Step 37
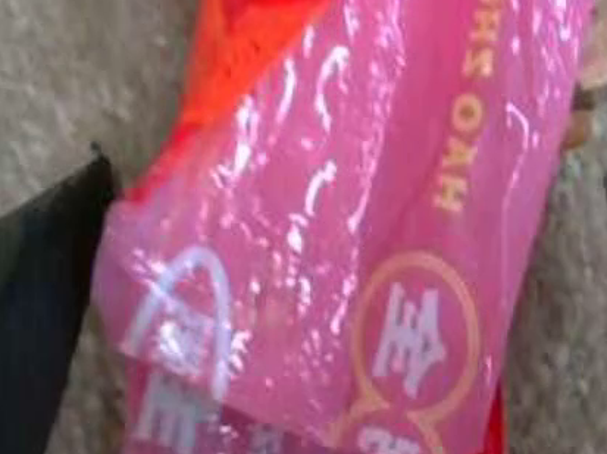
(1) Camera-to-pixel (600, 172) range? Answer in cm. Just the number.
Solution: 13.5
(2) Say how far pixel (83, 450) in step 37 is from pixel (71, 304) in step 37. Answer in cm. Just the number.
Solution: 2.8
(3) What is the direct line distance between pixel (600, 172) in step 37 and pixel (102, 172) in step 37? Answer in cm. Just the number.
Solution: 9.3
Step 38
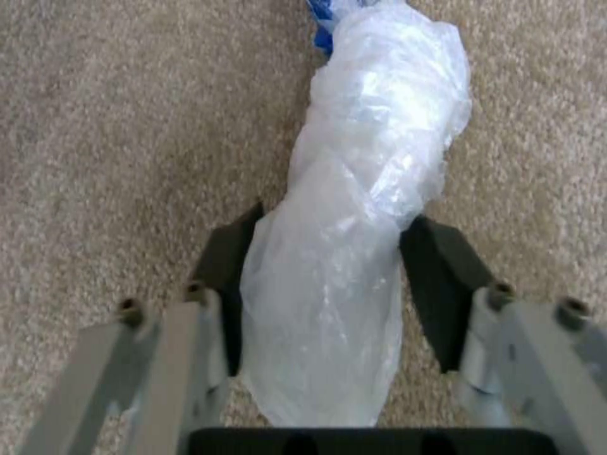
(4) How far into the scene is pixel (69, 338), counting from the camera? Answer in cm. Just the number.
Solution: 14.1
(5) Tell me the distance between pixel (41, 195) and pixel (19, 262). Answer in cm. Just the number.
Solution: 2.6
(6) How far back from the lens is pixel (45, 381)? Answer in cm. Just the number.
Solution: 13.8
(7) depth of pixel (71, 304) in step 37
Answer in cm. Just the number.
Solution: 11.1
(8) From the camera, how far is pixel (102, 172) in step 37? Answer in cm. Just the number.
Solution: 12.6
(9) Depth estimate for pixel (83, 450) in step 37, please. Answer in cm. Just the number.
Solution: 12.9
